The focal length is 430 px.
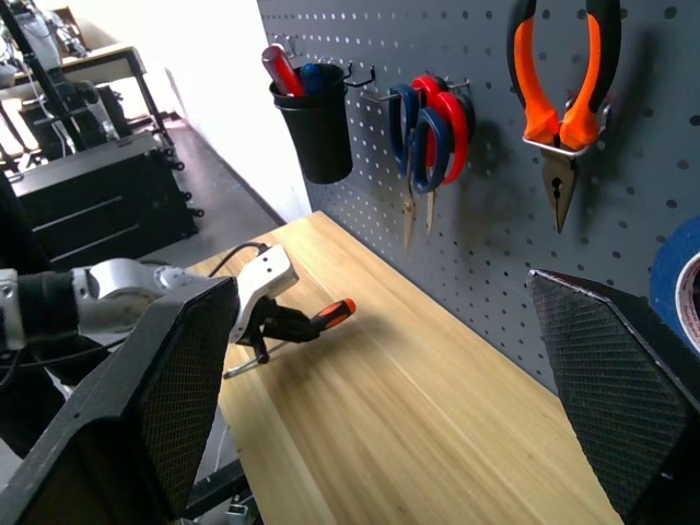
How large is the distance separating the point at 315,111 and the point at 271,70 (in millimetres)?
56

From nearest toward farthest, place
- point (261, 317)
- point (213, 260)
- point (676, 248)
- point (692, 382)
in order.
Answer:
point (692, 382), point (676, 248), point (261, 317), point (213, 260)

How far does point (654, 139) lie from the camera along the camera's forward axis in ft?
0.740

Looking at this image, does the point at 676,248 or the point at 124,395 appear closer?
the point at 124,395

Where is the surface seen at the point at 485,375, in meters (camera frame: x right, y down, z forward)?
(0.150, 0.120, 0.454)

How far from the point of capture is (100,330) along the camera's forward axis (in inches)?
14.90

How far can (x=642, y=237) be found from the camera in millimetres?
256

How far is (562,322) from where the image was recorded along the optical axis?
0.089 m

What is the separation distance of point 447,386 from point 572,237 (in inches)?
8.59

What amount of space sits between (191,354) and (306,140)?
0.406m

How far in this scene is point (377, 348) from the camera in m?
0.517

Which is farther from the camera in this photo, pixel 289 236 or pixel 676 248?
pixel 289 236

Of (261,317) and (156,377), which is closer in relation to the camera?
(156,377)

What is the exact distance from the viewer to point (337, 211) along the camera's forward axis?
0.743 meters

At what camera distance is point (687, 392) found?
5.9 centimetres

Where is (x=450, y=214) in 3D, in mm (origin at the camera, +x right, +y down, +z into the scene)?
(107, -47, 431)

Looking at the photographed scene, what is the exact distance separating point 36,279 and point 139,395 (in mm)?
377

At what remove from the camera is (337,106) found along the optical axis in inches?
17.06

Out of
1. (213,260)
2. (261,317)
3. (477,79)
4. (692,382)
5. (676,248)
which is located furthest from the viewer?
(213,260)

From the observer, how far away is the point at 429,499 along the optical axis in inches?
14.33

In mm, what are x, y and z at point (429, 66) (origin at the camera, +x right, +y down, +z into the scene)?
(72, -165, 359)
